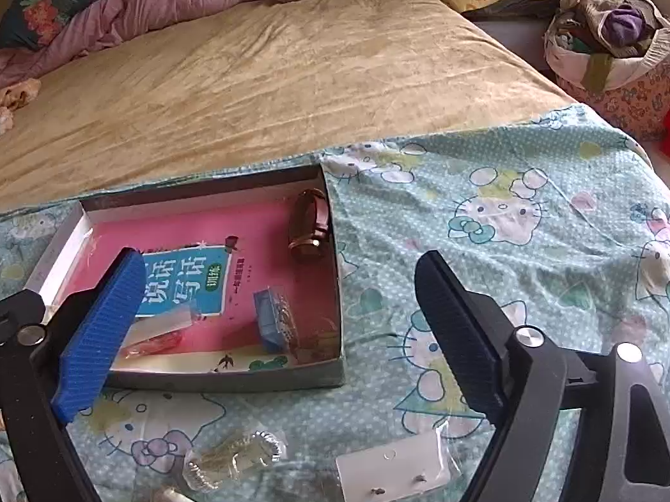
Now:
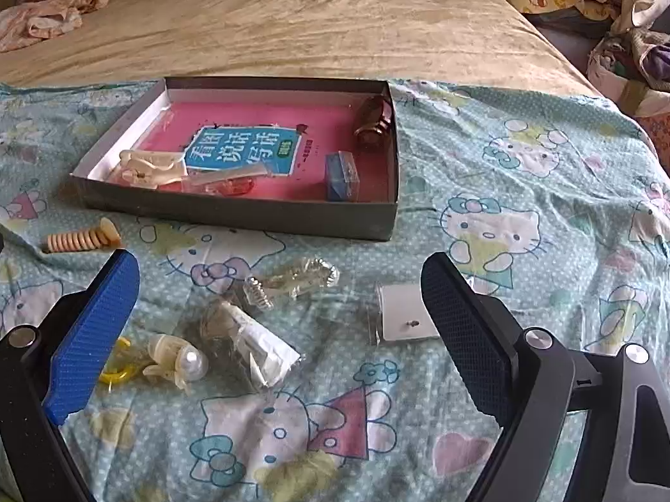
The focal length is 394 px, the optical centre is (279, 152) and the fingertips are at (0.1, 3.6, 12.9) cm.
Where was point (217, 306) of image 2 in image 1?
[160, 496]
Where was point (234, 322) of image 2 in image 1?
out of view
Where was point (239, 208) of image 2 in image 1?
[167, 377]
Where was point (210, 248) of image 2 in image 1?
[147, 421]
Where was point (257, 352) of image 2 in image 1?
out of view
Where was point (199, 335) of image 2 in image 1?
out of view
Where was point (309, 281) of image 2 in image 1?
[252, 460]
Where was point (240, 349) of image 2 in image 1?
out of view
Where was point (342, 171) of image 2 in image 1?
[274, 318]
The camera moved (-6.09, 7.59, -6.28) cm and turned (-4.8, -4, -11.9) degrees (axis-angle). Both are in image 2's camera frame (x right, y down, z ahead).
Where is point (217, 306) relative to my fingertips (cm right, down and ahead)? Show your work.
Match in image 1: (160, 496)
Lens distortion: too large to triangulate
Estimated depth ≈ 25.2 cm
Right of the camera ≈ -4.3 cm
Down from the camera ≈ 10.6 cm
From the fingertips = (right, down, depth) − fingertips = (-4.3, 10.6, 25.2) − (0.1, 3.6, 12.9) = (-4.4, 7.0, 12.3) cm
Between the fingers? no
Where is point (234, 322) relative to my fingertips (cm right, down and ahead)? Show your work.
Match in image 1: out of view, so can't triangulate
Estimated depth ≈ 23.9 cm
Right of the camera ≈ -2.9 cm
Down from the camera ≈ 11.1 cm
From the fingertips = (right, down, depth) − fingertips = (-2.9, 11.1, 23.9) − (0.1, 3.6, 12.9) = (-3.0, 7.5, 11.0) cm
Between the fingers? no
